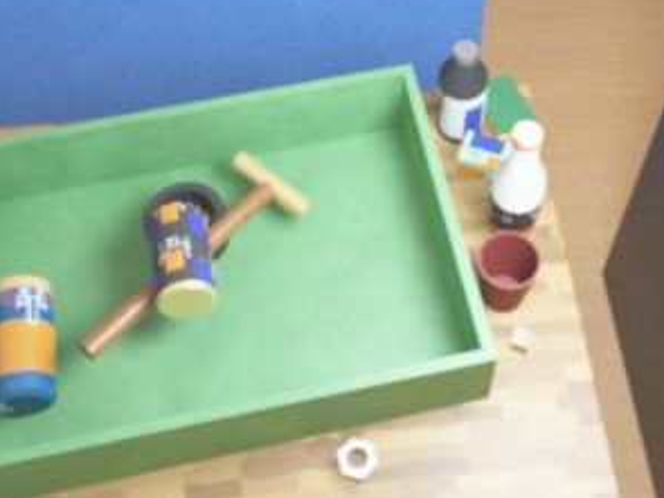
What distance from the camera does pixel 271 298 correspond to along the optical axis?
122.2cm

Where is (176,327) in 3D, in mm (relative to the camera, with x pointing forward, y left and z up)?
(1212, 184, -92)

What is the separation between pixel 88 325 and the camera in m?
1.220

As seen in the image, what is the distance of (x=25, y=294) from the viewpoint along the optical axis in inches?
45.92

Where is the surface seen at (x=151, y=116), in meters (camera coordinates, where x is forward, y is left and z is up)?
(1.217, 0.219, 0.162)

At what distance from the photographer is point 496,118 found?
129.6 centimetres

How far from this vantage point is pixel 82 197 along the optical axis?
130.6cm

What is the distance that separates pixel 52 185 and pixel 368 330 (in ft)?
1.479

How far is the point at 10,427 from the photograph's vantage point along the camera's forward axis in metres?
1.167

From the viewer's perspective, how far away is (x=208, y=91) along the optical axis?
1.888 metres

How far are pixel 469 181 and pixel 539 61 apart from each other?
3.254 feet

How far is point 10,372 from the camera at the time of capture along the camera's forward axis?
1.118m

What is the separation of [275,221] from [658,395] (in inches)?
30.03

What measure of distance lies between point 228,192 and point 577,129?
3.428 feet
